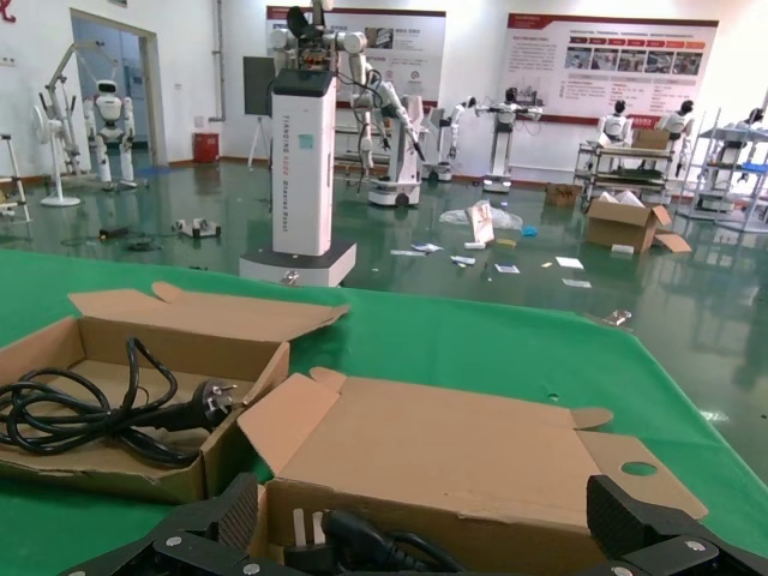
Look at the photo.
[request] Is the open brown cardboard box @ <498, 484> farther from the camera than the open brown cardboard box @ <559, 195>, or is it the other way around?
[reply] open brown cardboard box @ <559, 195>
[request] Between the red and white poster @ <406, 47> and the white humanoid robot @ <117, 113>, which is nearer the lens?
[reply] white humanoid robot
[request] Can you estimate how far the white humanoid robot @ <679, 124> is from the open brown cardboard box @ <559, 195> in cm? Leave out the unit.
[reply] 159.0
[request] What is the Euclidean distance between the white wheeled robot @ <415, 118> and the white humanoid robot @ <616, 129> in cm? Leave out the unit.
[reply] 262.7
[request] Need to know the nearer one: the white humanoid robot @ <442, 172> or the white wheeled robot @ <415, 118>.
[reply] white wheeled robot
